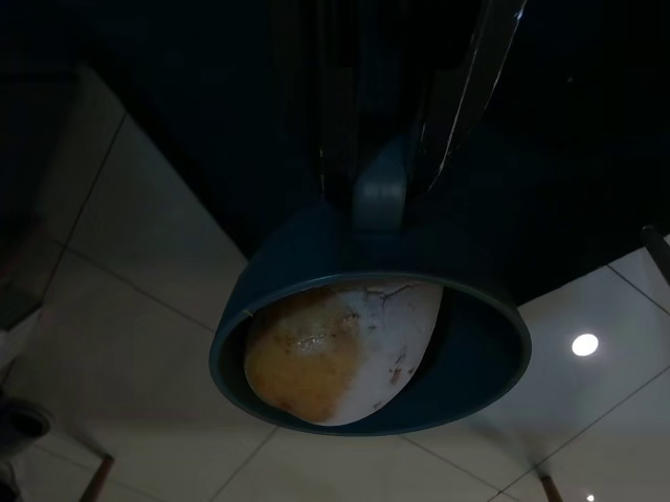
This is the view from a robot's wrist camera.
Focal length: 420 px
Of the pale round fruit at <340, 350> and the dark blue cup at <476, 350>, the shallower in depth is the pale round fruit.
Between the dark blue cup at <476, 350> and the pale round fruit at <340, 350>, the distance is 51 millimetres.
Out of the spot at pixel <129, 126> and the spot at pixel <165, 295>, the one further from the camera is the spot at pixel <165, 295>.
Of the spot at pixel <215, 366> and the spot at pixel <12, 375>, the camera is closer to the spot at pixel <215, 366>.
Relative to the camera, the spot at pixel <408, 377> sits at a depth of 121 millimetres.
